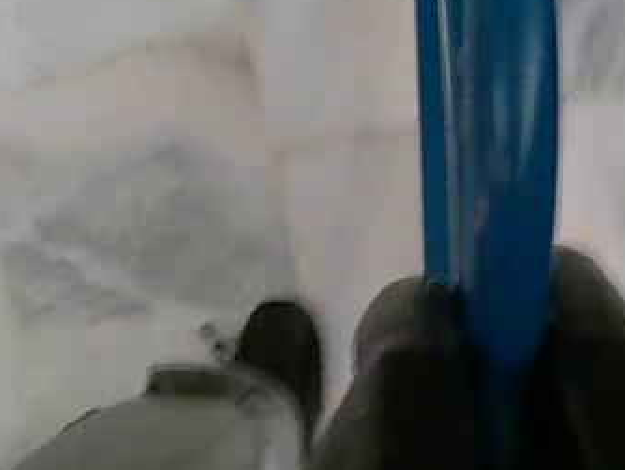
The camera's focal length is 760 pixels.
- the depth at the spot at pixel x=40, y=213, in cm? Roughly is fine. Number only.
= 69
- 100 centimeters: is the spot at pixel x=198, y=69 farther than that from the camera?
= no
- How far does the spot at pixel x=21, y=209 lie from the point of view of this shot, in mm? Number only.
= 690
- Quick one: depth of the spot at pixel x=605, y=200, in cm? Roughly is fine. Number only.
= 65
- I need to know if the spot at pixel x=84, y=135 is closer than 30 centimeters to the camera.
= no
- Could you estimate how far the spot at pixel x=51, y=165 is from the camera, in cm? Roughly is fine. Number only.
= 69
